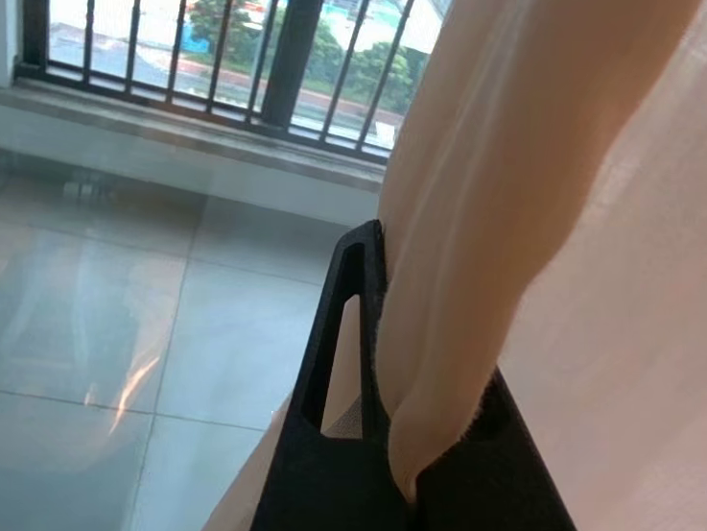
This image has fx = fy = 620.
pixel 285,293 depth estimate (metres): 1.76
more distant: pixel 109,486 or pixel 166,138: pixel 166,138
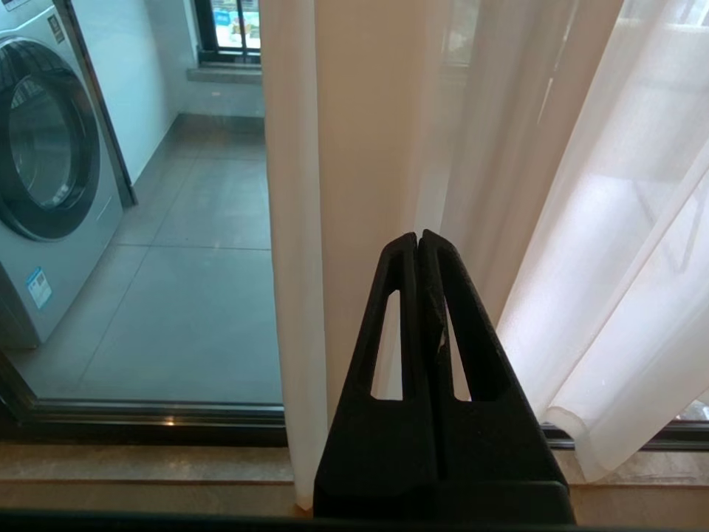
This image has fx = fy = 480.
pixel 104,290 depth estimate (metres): 1.21
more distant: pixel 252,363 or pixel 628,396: pixel 252,363
